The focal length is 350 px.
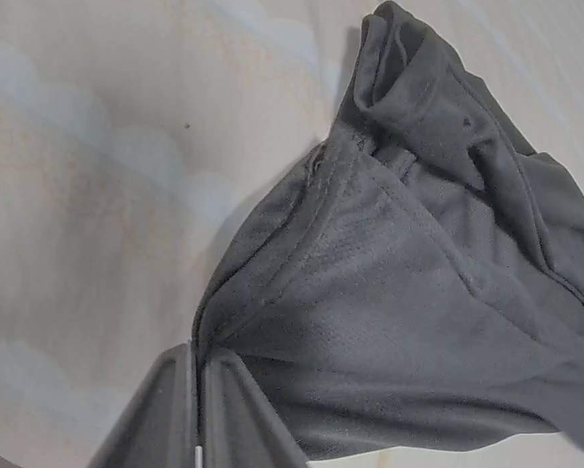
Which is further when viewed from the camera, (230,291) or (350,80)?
(350,80)

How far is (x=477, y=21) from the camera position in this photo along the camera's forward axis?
0.713 feet

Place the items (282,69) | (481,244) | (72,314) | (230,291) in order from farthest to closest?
1. (481,244)
2. (282,69)
3. (230,291)
4. (72,314)

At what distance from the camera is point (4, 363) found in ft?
0.252

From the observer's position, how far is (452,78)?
0.142m

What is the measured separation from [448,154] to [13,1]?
185 mm

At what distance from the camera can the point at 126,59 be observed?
97 mm

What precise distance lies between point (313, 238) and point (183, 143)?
0.179 feet

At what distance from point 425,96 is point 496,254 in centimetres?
10.3

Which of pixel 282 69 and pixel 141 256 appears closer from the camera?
pixel 141 256

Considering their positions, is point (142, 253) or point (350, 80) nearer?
point (142, 253)

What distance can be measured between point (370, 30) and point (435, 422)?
0.181 m

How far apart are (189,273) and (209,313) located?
1.4 centimetres

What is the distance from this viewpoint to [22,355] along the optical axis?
79 millimetres

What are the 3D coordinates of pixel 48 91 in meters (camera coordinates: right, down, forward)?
(-0.073, -0.042, 0.083)

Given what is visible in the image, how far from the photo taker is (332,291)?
128 millimetres

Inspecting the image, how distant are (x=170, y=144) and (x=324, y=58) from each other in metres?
0.080

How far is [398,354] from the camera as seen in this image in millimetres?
146

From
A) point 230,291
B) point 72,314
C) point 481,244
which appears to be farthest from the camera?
point 481,244

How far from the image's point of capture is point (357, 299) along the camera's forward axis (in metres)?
0.134

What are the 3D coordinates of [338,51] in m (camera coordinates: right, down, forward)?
(0.024, -0.079, 0.146)

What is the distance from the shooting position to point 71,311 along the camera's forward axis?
0.087 metres

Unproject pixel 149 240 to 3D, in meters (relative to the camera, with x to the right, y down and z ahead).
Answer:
(-0.042, 0.003, 0.099)
